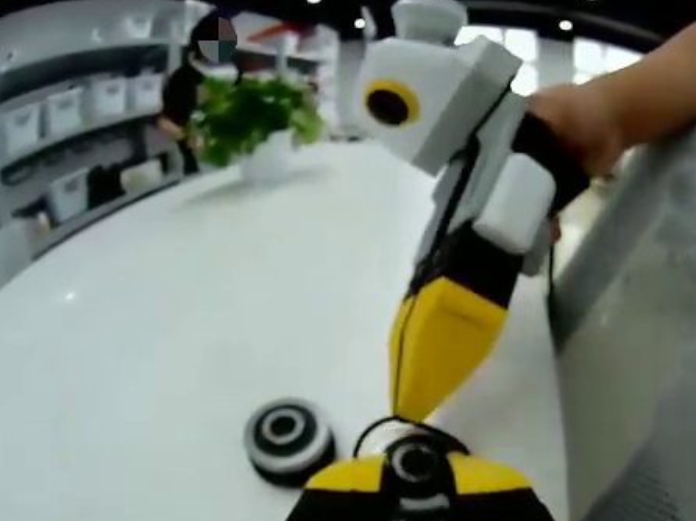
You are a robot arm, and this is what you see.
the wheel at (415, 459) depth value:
11.1 centimetres.
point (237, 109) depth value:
68.5 centimetres.
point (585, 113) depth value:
14.4 centimetres.
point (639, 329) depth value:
13.1 centimetres.
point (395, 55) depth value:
12.8 centimetres.
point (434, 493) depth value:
9.7 centimetres.
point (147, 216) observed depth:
73.7 centimetres.
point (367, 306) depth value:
25.3 centimetres.
